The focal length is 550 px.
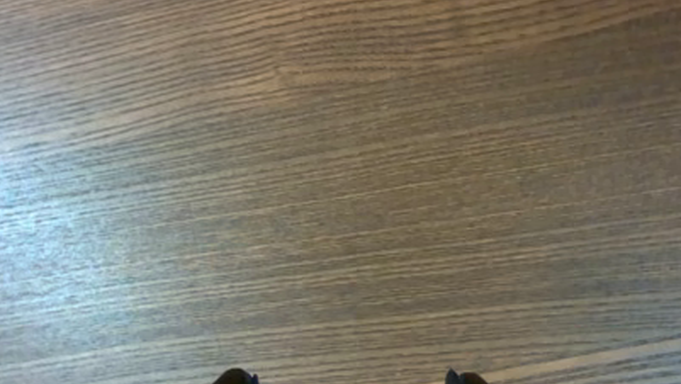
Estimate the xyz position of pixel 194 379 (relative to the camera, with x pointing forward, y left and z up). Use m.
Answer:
(0.221, 0.058, -0.075)

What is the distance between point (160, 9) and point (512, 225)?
6.58 inches

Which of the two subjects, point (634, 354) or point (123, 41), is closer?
point (634, 354)

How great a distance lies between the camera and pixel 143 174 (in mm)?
227

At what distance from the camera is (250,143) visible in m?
0.223

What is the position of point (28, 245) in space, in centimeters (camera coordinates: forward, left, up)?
(23.1, 13.0, -2.2)

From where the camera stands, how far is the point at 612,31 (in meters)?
0.209

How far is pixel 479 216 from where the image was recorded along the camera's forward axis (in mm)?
212

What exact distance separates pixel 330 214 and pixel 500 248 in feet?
0.220

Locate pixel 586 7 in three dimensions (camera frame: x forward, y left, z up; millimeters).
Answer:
(211, -96, 71)

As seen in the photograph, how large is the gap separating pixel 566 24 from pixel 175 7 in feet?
0.516

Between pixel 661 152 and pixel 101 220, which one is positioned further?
pixel 101 220

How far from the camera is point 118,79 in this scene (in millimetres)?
230

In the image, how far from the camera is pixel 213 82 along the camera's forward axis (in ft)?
0.741

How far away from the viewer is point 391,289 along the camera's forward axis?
0.214 m

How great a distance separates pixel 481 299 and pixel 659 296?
6.6 centimetres

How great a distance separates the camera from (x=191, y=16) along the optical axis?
0.228 metres

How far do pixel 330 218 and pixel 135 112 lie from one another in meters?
0.092

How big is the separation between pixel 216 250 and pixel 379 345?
7.5 centimetres

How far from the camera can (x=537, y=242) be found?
209 millimetres
